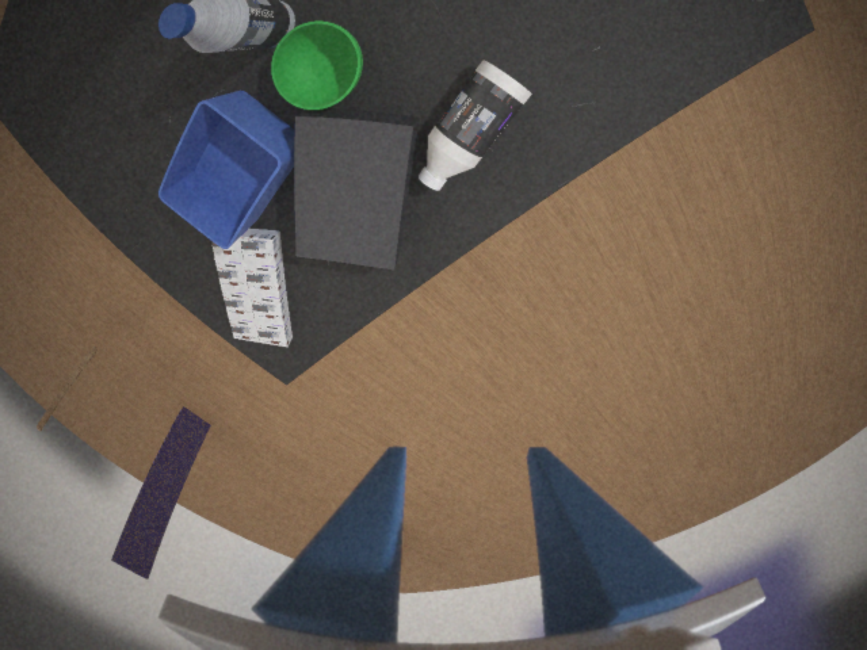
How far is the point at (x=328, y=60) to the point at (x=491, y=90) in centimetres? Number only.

19

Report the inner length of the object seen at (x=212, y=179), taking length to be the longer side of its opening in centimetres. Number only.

15

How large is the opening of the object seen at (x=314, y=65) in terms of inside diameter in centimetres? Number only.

9

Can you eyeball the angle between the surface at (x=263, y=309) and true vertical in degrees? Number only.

90

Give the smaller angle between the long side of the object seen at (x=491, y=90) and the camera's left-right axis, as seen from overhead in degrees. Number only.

57

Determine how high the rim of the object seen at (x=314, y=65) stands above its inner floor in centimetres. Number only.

5

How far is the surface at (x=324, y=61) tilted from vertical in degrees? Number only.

90

